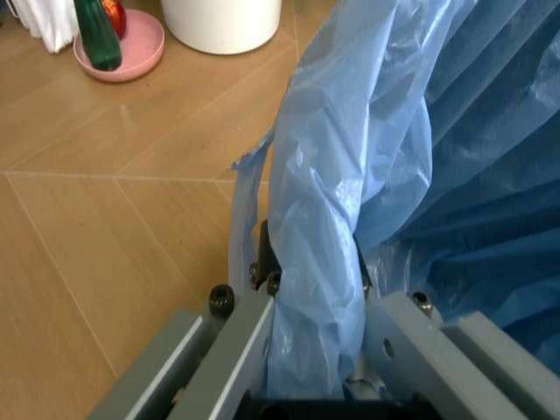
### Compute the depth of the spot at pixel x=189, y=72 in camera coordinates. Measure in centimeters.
Somewhere near 69.5 centimeters.

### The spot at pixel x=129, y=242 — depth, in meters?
Approximately 0.483 meters.

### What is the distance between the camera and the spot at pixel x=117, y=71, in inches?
It's roughly 25.1 inches from the lens.

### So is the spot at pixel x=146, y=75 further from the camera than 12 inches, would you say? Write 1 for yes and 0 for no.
1

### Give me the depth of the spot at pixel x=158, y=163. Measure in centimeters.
Somewhere near 56.4 centimeters.

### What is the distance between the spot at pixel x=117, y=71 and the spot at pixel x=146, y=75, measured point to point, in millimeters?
62 millimeters or so.

